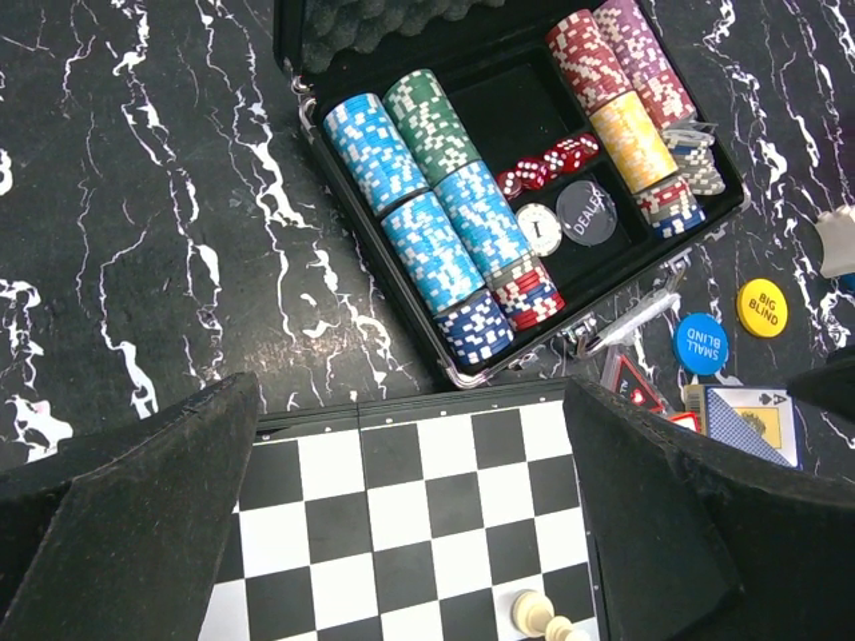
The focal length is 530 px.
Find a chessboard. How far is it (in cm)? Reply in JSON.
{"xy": [398, 521], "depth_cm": 31.1}
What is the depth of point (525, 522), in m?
0.334
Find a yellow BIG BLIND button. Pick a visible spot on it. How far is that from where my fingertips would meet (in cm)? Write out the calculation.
Where the fingertips would meet: at (411, 388), depth ≈ 14.9 cm
Yellow BIG BLIND button: at (762, 303), depth ≈ 44.0 cm
Forward = object depth - fingertip depth = 44.0 - 14.9 = 29.1 cm
Right of the fingertips ≈ 29.4 cm
Down from the fingertips ≈ -3.6 cm
Total distance = √(forward² + right² + down²) = √(29.1² + 29.4² + (-3.6)²) = 41.5 cm
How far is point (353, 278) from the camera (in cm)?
34.8
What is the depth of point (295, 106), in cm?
35.5
